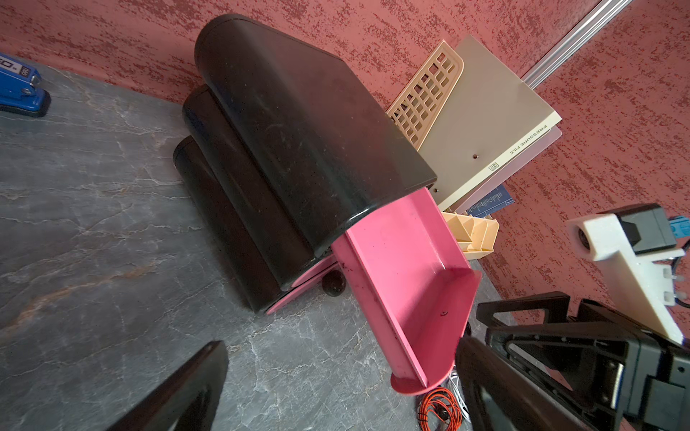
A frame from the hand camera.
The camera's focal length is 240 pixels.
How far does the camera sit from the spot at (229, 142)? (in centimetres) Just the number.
21.6
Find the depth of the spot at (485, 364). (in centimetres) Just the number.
7.7
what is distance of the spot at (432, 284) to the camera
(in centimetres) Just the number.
27.0
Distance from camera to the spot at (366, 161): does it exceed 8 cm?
Yes.
